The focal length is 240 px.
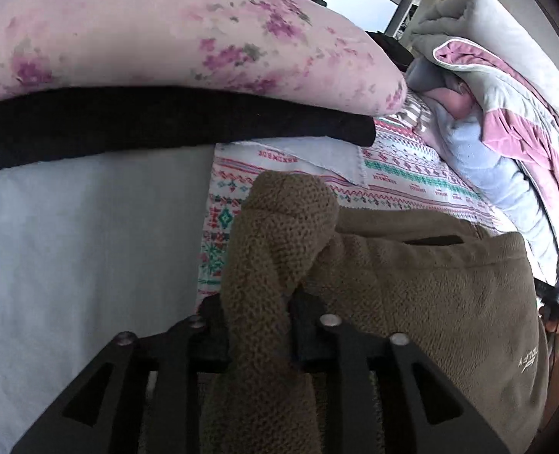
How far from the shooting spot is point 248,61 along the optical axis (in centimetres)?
12.6

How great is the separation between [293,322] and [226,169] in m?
0.127

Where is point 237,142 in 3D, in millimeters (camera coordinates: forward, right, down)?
(192, -35, -73)

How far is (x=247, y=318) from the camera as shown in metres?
0.085

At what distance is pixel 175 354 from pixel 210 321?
0.079ft

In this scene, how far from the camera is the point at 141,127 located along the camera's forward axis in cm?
13.7

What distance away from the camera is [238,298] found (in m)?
0.092

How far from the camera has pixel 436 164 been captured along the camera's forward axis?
0.366 m

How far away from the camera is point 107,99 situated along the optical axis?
0.364 feet

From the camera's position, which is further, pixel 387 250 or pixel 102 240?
pixel 387 250

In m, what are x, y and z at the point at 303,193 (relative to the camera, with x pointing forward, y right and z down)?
(0.116, 0.012, -0.017)

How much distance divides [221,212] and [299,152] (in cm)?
10.5

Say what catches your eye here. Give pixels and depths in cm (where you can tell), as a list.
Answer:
- brown fuzzy garment (422,294)
- flowery pillow (155,39): 8.7 cm
- white cloth (78,264): 10.2 cm
- patterned bed sheet (403,172): 29.0 cm

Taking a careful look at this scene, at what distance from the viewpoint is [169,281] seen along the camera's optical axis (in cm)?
12.2

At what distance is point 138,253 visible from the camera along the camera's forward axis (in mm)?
122

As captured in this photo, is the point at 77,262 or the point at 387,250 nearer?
the point at 77,262

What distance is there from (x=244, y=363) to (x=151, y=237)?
0.317ft
